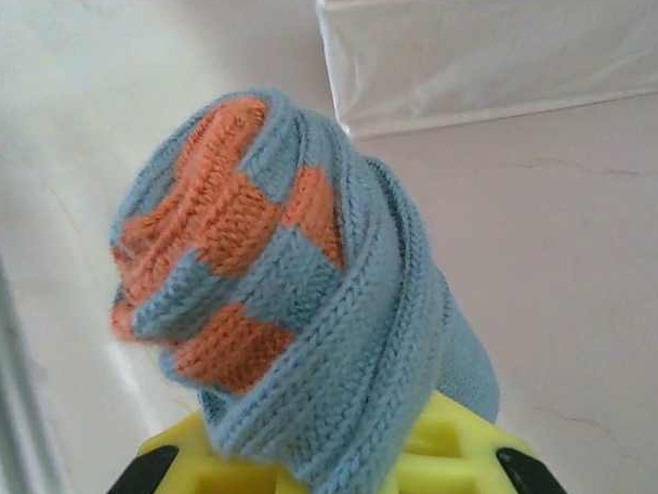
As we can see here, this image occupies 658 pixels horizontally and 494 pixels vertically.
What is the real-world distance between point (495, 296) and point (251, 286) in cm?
23.5

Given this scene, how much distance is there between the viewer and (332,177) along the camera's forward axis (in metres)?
0.06

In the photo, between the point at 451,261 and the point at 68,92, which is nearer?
the point at 451,261

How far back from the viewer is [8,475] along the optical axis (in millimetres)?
240

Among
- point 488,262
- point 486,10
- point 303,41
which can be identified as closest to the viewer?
point 486,10

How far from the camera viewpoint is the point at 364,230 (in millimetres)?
61

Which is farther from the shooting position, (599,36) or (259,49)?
(259,49)

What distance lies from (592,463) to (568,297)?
9.0cm

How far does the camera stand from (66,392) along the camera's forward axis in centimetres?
25.9

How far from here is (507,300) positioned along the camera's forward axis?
0.843 ft

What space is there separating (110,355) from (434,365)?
258 millimetres

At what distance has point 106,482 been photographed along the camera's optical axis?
0.24 meters

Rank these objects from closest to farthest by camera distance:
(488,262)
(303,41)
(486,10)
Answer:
(486,10) → (488,262) → (303,41)

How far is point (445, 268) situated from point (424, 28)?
0.461 ft

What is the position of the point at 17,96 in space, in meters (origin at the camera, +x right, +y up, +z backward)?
(-0.268, 0.129, -0.364)

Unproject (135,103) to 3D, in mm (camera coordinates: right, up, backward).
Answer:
(-159, 118, -349)

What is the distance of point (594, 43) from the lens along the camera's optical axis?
0.816 ft

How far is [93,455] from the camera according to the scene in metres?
0.24

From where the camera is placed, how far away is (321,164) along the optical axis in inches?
2.47

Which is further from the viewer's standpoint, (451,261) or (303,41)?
(303,41)

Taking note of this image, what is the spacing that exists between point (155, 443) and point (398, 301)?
0.04 m

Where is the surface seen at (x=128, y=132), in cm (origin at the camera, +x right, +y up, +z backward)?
(-15.9, 9.1, -33.7)

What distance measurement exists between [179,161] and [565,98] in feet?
1.05
